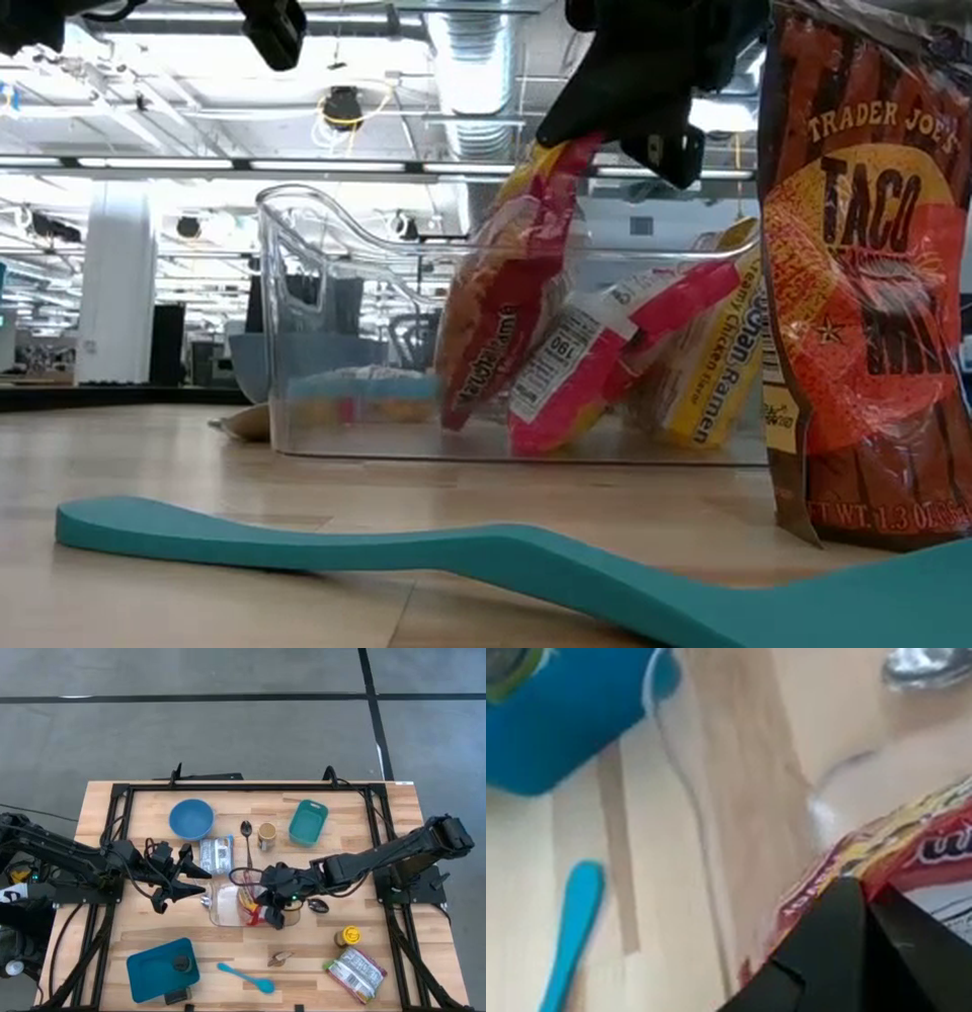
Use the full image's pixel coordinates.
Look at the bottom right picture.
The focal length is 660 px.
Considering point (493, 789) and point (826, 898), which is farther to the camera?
point (493, 789)

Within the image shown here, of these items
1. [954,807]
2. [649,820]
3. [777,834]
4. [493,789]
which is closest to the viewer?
[954,807]

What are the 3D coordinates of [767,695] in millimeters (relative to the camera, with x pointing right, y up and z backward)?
(19, 66, -321)

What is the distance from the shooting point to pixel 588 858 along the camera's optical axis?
333mm

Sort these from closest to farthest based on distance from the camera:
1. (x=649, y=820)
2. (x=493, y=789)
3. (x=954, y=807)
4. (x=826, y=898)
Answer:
(x=826, y=898)
(x=954, y=807)
(x=649, y=820)
(x=493, y=789)

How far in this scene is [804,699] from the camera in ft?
1.020

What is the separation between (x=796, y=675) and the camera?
0.318 metres

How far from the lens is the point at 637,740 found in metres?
0.347

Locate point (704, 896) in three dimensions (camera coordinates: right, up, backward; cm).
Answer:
(-1.0, -2.9, -29.7)

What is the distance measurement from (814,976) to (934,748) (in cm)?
22.3

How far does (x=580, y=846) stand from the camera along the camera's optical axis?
13.30 inches

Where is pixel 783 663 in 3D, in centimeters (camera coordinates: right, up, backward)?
(2.8, 8.3, -32.4)

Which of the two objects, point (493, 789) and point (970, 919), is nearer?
point (970, 919)

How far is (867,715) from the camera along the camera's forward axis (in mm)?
292

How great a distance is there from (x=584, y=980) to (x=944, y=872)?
0.230 m

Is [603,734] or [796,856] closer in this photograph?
[796,856]

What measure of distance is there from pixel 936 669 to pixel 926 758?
38 millimetres

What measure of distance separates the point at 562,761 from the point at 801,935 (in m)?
0.287

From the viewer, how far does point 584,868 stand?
12.89 inches

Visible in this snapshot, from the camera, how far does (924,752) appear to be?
274mm

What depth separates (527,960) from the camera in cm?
32.7

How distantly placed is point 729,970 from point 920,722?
0.134m

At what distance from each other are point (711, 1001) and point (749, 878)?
53 millimetres
